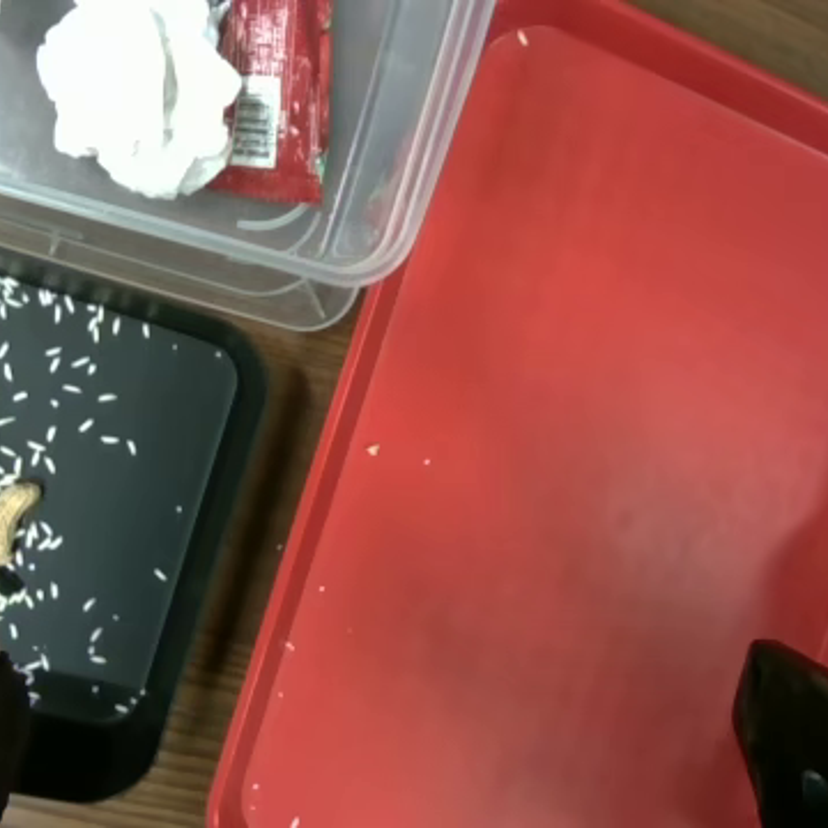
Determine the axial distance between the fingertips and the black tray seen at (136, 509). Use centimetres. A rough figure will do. 18
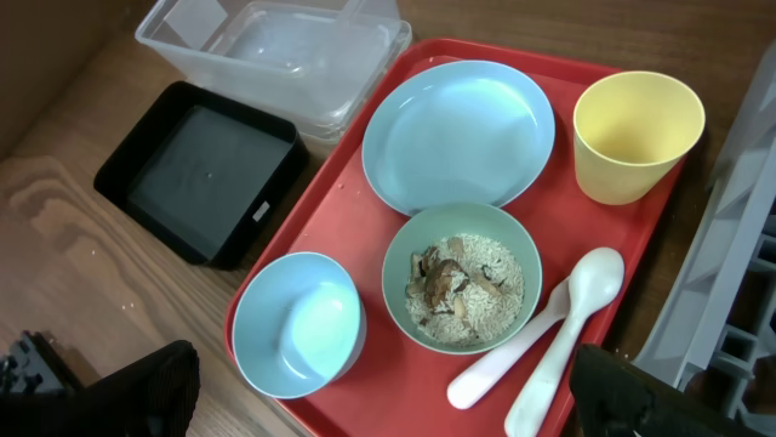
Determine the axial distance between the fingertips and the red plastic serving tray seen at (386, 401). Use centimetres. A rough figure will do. 16
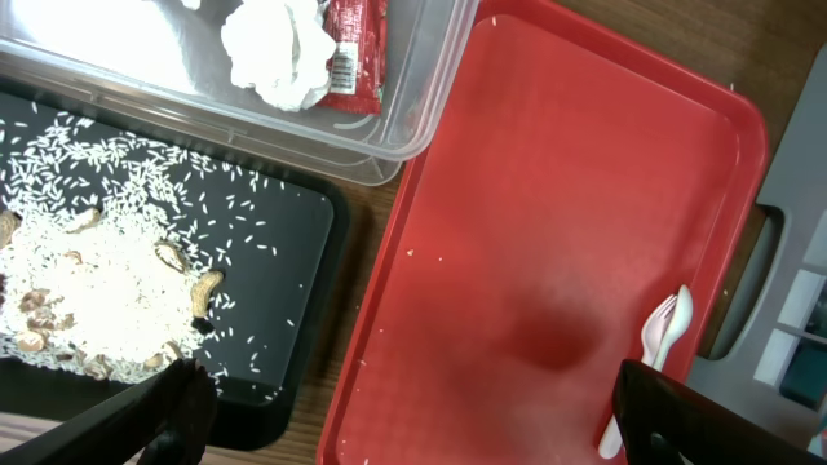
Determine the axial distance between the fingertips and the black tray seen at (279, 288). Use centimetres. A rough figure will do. 18
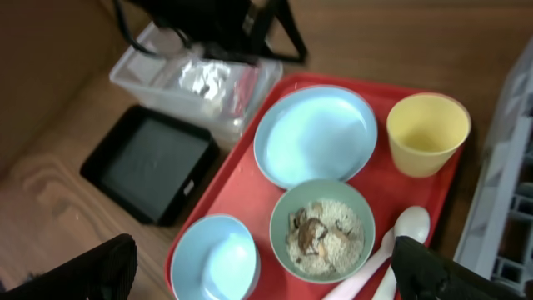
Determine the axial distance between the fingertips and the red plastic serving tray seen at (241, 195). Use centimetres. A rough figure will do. 28
